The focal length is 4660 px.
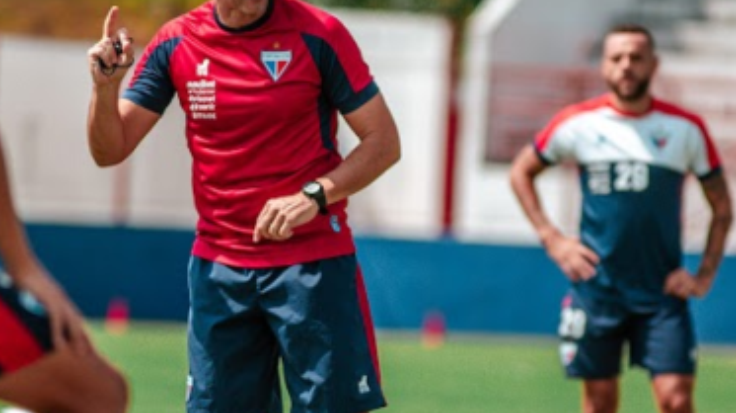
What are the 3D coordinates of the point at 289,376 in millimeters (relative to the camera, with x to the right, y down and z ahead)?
(-244, 524, 14387)

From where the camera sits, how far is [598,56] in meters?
58.5

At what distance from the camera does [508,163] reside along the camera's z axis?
55.6 metres

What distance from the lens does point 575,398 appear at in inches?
1394

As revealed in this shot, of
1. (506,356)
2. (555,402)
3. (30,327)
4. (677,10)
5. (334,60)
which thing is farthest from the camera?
(677,10)

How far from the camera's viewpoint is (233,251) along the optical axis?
1449cm

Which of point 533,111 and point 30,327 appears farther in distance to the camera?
point 533,111

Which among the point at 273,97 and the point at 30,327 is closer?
the point at 30,327

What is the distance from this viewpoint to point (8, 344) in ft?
32.2

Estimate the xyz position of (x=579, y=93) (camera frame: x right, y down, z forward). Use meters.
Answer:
(2.41, -1.29, 53.31)

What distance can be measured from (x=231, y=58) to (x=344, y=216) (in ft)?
1.98

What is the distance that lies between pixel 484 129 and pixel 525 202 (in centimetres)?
3423

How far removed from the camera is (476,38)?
55.7 metres

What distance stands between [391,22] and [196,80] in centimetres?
4505

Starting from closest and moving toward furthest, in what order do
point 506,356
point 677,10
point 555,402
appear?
point 555,402 < point 506,356 < point 677,10

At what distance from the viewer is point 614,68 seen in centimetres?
2036

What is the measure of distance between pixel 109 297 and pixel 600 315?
27639mm

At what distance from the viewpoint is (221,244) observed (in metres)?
14.6

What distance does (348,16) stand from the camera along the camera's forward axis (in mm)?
60510

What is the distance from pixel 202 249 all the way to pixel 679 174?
6.27 m

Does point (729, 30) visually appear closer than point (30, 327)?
No

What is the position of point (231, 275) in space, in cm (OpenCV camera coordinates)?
(-42, 21, 1449)

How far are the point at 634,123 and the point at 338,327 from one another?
6.53m
